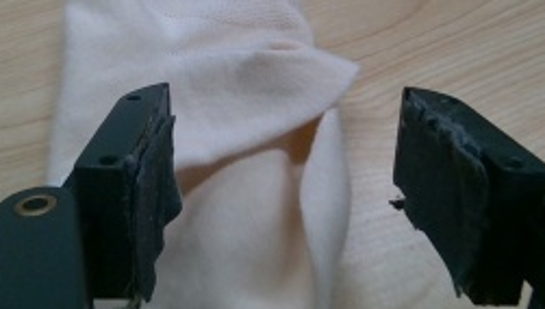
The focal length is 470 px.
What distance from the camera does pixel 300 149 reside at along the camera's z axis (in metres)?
0.126

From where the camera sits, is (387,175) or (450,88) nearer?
(387,175)

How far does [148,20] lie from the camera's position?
0.469 feet

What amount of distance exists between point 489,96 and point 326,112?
72 millimetres

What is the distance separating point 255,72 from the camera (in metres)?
0.129

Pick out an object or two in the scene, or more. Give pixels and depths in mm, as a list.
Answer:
- bunched sock (233, 181): 119 mm

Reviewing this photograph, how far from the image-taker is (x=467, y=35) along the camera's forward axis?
179 mm

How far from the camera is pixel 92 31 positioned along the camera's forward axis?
0.454ft

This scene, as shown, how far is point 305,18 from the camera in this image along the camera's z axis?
15.9 centimetres

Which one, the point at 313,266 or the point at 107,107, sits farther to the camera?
the point at 107,107

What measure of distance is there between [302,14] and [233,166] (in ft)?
0.221

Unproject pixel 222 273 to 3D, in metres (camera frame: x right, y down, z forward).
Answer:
(-0.012, 0.028, 0.113)

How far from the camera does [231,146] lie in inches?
4.80

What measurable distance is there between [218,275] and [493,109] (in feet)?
0.355

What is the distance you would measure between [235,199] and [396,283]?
4.7 cm

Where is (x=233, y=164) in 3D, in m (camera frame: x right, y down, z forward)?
(-0.010, 0.002, 0.121)

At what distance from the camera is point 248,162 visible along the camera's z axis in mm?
122
